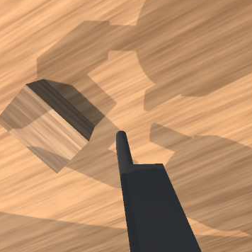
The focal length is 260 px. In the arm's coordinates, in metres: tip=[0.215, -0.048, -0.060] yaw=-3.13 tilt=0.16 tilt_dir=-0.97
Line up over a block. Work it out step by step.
Block: pixel (46, 124)
Going straight down, the gripper lands at: (49, 140)
Offset right in the picture ≈ 0.000 m
Offset up in the picture ≈ 0.010 m
Picture right, in the arm's axes = (cos(yaw), sin(yaw)) = (cos(-3.13), sin(-3.13)) = (-1.000, -0.012)
Picture up, in the arm's axes = (-sin(yaw), cos(yaw)) = (0.012, -1.000)
Move = offset right × picture right + offset up × picture up = 0.000 × (-1.000, -0.012) + 0.010 × (0.012, -1.000) = (0.000, -0.010) m
New position = tip + move = (0.215, -0.048) + (0.000, -0.010) = (0.215, -0.058) m
Length of the move = √(0.000² + (-0.010)²) = 0.010 m
Lined up before the move (within 0.02 m)? 0.010 < 0.02, so yes
